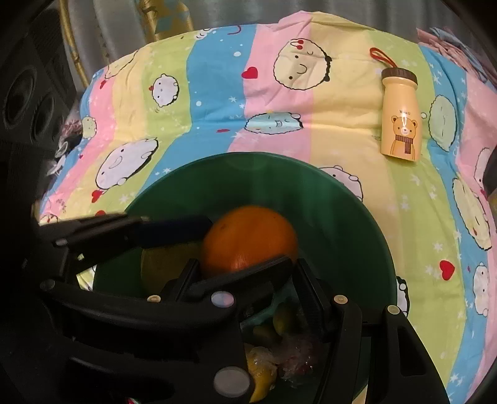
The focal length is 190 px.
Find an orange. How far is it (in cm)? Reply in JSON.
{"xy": [249, 236], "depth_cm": 10.0}
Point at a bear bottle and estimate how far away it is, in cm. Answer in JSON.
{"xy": [397, 124], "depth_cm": 18.2}
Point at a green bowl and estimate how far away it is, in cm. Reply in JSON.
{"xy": [342, 243], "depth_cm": 12.7}
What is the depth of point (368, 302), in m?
0.091
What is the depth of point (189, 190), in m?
0.167
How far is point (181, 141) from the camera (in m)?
0.325
